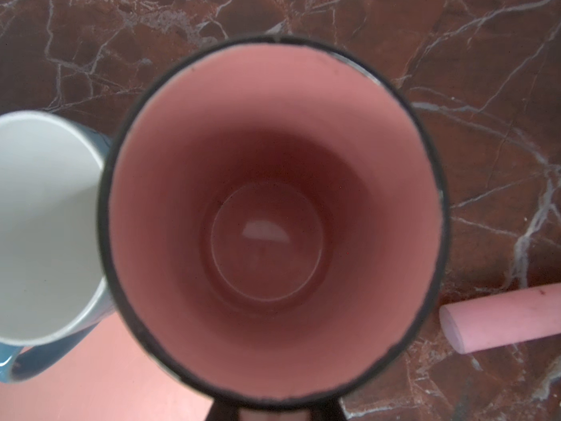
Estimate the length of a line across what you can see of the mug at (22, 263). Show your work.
True span ~ 12.1 cm
Edges: (20, 111), (25, 378)
Apparent span = sqrt((25 - 20)**2 + (378 - 111)**2) = 267 px
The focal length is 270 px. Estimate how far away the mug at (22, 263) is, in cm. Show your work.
Depth = focal length * true span / apparent span = 270 * 12.1 / 267 = 12.2 cm
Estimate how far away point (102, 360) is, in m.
0.20
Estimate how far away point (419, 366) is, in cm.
17.3
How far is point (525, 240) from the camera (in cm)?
16.5
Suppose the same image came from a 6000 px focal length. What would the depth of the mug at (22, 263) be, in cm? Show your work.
Depth = focal length * true span / apparent span = 6000 * 12.1 / 267 = 271.9 cm
